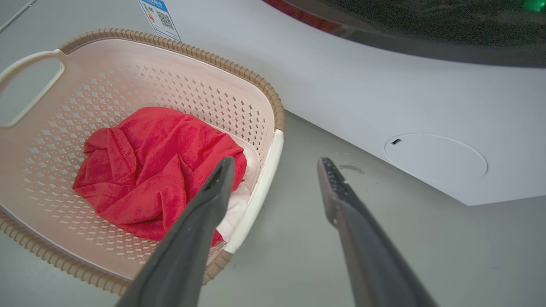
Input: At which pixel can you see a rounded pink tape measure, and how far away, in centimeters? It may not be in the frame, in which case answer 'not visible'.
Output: not visible
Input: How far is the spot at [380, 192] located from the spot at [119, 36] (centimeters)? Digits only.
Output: 51.6
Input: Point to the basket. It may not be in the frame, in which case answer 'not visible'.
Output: [128, 73]
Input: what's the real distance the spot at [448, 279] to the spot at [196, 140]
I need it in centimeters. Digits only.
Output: 48.7
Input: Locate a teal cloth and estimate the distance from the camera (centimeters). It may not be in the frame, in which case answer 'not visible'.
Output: not visible
